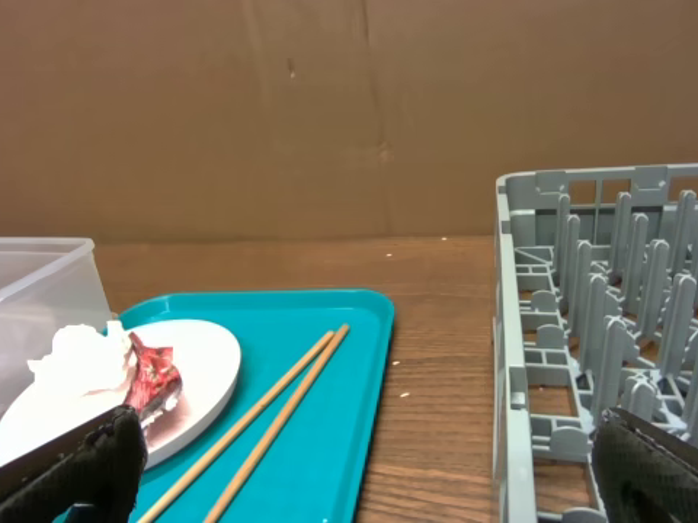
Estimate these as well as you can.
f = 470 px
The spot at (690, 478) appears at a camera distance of 66 millimeters.
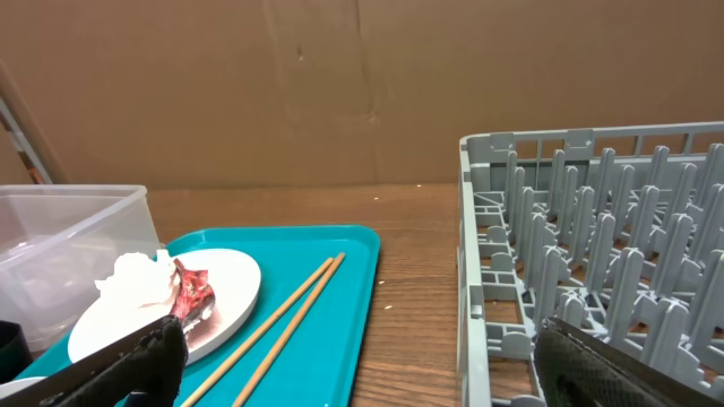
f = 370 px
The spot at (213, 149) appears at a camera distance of 694 millimeters.
